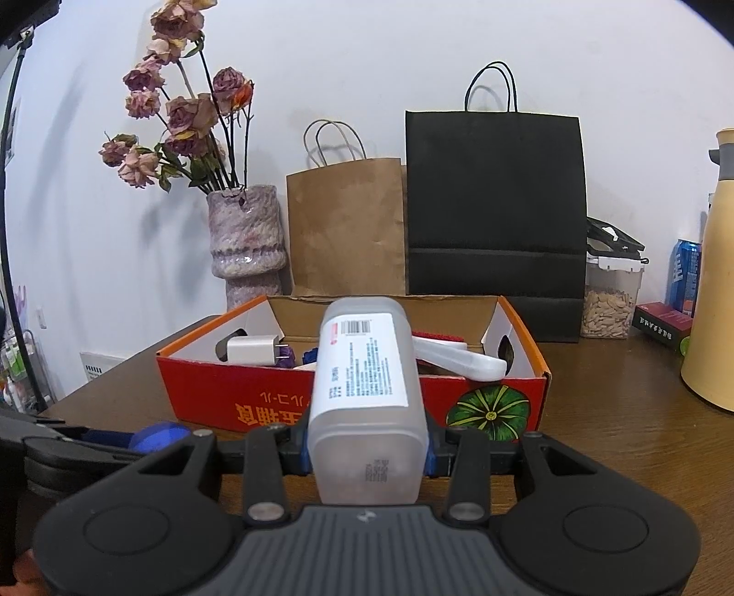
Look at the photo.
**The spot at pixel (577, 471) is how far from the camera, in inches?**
2.7 in

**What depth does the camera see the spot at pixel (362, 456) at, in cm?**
9.4 cm

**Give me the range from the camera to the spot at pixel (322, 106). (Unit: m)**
0.505 m

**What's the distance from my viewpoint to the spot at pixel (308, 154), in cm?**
54.3 cm

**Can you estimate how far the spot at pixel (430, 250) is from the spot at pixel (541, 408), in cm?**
28.8 cm

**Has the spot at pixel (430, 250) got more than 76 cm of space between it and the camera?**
no

